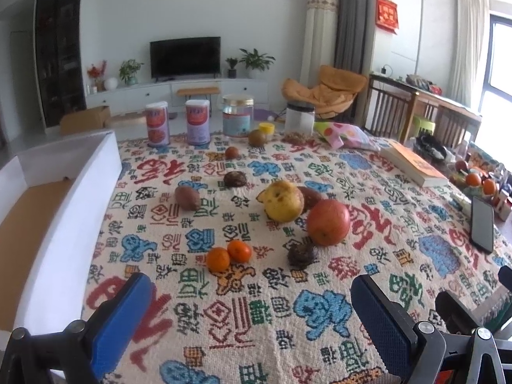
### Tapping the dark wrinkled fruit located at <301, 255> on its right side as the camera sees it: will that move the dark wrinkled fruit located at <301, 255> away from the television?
No

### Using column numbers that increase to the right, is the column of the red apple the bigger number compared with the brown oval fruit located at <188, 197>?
Yes

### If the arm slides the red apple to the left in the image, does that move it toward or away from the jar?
Toward

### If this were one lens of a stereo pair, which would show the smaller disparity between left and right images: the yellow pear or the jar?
The jar

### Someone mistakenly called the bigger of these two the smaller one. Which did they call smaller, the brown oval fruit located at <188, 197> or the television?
The television

